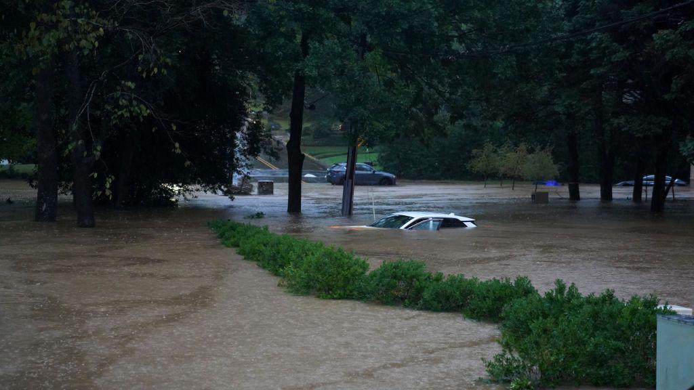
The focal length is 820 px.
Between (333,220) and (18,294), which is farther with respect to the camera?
(333,220)

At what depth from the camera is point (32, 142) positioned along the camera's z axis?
1293 inches

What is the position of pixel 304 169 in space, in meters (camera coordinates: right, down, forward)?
(-4.02, -2.41, 78.25)

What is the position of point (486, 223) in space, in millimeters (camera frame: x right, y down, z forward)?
(4751, 978, 28000)

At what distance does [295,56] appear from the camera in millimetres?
28578

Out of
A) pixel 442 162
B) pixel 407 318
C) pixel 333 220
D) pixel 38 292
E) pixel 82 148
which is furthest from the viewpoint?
pixel 442 162

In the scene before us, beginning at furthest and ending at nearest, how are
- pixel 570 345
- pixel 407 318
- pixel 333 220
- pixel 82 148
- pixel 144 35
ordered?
pixel 333 220 → pixel 82 148 → pixel 144 35 → pixel 407 318 → pixel 570 345

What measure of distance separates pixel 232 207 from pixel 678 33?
1971 cm

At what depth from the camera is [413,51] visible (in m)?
30.3

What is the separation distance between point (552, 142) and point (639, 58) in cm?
3534

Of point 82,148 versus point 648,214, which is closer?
point 82,148

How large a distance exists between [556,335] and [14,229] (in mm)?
19340

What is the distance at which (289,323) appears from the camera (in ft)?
34.8

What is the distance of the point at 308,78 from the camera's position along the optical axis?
28562mm

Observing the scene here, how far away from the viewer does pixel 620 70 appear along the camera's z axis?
29.6 m

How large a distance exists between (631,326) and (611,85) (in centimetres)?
2489

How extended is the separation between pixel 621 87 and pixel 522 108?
6820 millimetres

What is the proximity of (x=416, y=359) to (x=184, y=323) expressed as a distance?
11.0 feet

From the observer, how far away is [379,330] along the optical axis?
10164 mm

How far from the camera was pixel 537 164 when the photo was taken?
54.7m

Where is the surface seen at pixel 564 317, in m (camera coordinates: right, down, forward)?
(2.25, 1.27, 8.55)

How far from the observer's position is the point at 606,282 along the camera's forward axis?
1501 cm

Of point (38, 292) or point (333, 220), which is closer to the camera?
point (38, 292)
